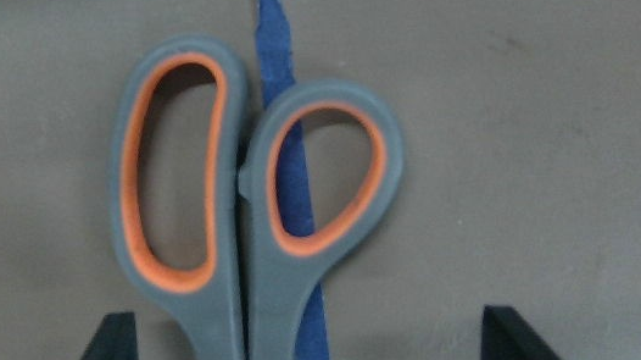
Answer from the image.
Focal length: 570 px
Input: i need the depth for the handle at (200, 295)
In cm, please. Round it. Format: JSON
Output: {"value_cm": 16}
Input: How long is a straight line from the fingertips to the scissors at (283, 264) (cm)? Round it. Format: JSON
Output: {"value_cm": 2}
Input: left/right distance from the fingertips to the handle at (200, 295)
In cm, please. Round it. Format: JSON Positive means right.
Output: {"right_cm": -3}
